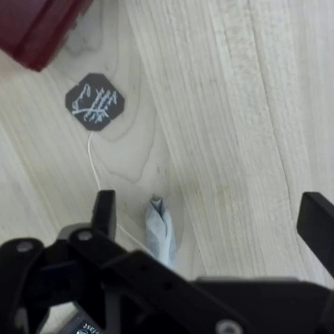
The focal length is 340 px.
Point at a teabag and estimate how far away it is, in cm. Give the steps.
Location: (162, 234)
Endpoints: (145, 234), (174, 231)
Apparent span = √((174 - 145)² + (234 - 231)²) = 29 px
Physical span ≈ 1.9 cm
Depth = focal length × physical span / apparent span = 340 × 1.9 / 29 = 22.3 cm
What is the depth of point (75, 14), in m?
0.14
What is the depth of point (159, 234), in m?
0.23
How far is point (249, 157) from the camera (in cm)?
21.3
